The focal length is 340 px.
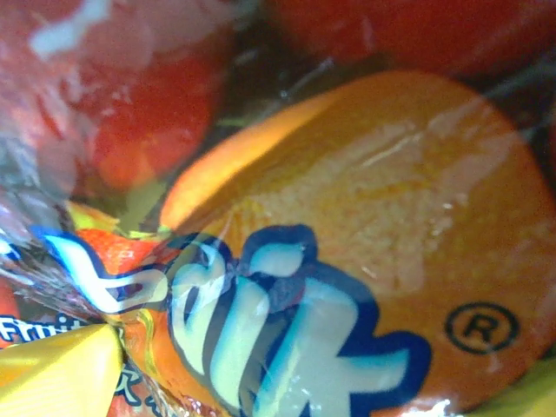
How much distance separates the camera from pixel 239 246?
0.063m

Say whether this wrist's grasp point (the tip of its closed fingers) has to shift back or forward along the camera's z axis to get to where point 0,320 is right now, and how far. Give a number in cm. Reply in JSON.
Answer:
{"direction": "forward", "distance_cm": 2.2}

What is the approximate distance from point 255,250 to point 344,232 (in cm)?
1.7

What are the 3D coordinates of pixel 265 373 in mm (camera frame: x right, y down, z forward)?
(-3, 30, 62)

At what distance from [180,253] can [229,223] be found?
0.015 metres

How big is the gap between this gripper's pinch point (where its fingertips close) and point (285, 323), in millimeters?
37

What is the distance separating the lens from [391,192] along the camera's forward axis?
0.052 metres

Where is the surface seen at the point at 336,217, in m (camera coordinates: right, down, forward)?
(0.009, 0.001, 0.055)

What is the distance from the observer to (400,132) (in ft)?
0.167

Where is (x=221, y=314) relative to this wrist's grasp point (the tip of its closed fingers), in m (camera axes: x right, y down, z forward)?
(-0.012, -0.015, -0.028)

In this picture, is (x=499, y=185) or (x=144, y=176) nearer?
(x=499, y=185)

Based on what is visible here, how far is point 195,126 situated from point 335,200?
2.9cm

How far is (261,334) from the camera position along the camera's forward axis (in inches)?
2.45

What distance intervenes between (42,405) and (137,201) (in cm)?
4.3

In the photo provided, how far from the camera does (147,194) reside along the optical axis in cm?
7.1

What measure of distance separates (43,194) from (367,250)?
0.071 m

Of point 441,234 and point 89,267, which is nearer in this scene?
point 441,234

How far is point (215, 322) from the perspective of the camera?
67 millimetres

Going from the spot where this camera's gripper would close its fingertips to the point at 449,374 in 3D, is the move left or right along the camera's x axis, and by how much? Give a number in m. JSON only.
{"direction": "right", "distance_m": 0.027}

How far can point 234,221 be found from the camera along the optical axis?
0.063 metres

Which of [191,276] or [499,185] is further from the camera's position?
[191,276]

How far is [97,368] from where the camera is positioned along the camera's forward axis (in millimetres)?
82

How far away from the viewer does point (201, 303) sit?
2.68 inches

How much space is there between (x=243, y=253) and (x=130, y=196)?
0.096 feet

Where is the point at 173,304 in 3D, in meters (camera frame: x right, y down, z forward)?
(-0.023, 0.021, 0.073)
